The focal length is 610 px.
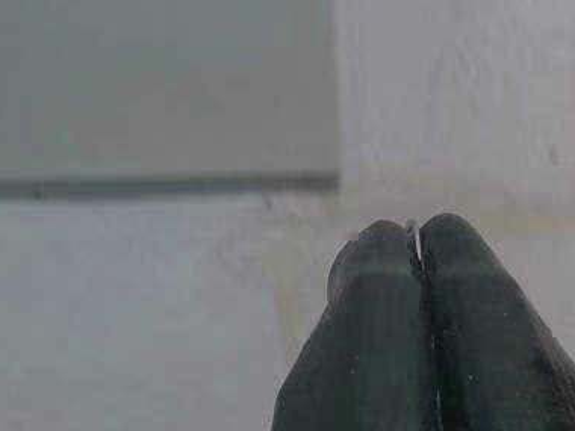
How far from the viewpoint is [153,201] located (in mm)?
289

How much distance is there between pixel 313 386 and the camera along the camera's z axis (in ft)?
0.205

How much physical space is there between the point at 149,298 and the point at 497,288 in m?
0.256

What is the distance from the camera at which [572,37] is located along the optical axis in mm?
235

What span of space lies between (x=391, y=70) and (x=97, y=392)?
0.221m

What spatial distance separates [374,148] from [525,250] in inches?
3.28

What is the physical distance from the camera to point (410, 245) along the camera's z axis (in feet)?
0.282

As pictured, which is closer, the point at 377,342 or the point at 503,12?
the point at 377,342

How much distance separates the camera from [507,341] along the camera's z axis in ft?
0.204

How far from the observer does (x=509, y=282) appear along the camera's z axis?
0.073 meters

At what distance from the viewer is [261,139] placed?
27.0cm

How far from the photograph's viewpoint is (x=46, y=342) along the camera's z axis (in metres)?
0.325

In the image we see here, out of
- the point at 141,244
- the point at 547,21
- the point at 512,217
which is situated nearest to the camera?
the point at 547,21

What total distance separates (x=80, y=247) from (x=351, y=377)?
0.864ft

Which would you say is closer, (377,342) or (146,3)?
(377,342)

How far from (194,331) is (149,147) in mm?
94

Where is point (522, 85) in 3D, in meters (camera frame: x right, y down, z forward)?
(0.097, -0.054, 0.244)

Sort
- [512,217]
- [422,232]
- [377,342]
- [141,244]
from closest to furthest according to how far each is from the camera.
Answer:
[377,342] < [422,232] < [512,217] < [141,244]

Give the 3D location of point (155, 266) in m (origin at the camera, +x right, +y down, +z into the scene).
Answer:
(-0.062, 0.024, 0.301)

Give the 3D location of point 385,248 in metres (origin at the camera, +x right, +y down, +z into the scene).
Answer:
(0.013, 0.004, 0.081)

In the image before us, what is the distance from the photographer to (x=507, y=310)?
6.6cm

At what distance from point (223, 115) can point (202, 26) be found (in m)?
0.037

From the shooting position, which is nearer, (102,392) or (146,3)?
(146,3)
